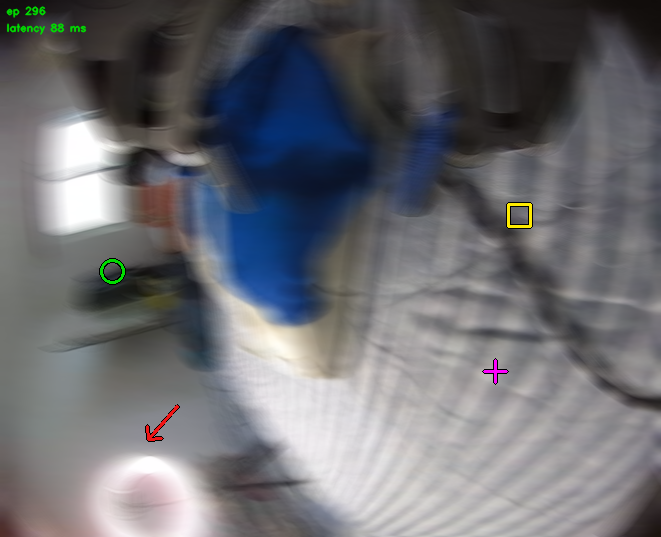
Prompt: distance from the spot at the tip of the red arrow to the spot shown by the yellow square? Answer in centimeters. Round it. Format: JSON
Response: {"answer_cm": 205}

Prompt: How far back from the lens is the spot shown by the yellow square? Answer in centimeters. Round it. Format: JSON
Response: {"answer_cm": 8}

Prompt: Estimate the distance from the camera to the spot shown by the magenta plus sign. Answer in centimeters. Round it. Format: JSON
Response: {"answer_cm": 9}

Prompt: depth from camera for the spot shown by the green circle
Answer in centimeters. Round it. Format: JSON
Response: {"answer_cm": 196}

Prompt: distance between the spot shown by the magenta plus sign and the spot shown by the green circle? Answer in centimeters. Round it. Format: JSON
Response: {"answer_cm": 303}

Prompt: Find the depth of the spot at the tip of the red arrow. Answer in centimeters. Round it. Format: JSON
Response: {"answer_cm": 113}

